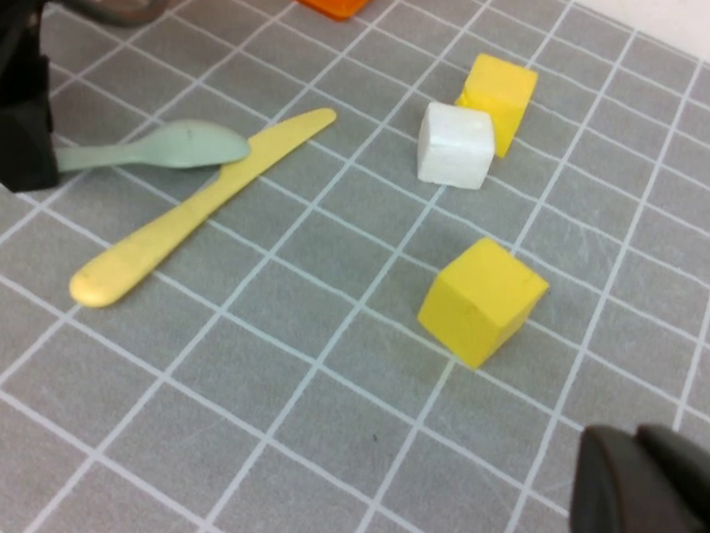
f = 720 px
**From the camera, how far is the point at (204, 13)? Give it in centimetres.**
~44.1 centimetres

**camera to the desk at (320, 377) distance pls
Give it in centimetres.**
~30.3 centimetres

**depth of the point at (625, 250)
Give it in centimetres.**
~38.5 centimetres

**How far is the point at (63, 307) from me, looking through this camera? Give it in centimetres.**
~30.0 centimetres

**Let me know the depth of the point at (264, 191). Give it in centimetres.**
~36.1 centimetres

